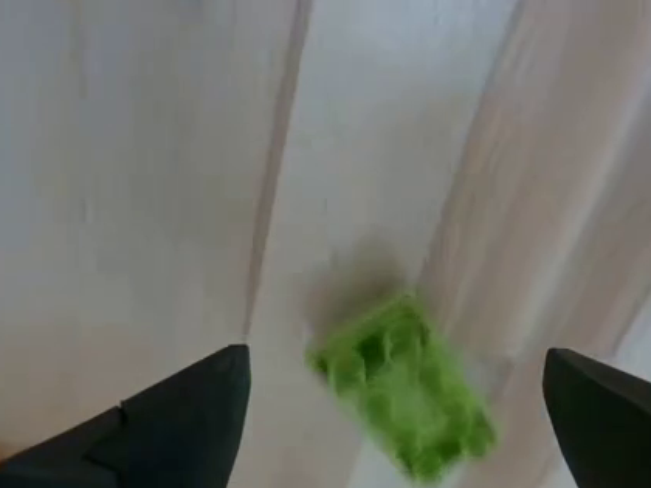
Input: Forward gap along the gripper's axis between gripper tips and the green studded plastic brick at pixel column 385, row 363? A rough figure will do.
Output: 2 centimeters
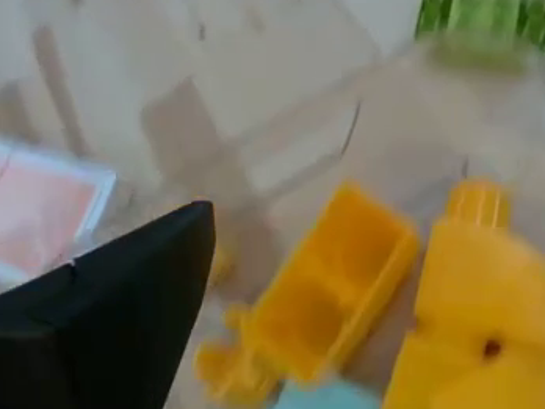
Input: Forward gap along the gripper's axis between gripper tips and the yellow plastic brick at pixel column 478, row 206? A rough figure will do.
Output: 9 centimeters
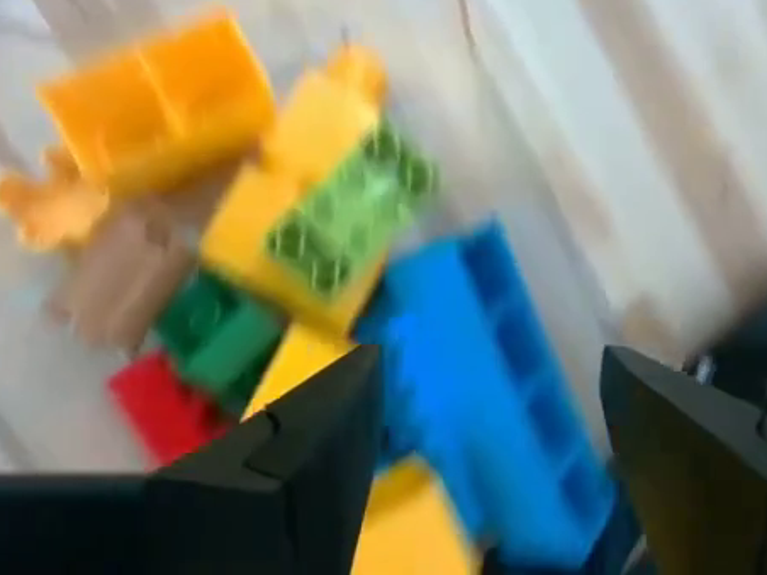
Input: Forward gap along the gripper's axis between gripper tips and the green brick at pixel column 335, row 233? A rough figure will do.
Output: 9 centimeters
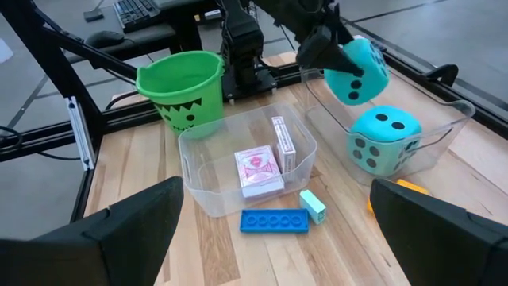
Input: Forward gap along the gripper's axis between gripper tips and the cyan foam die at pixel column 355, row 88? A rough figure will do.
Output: 35 centimeters
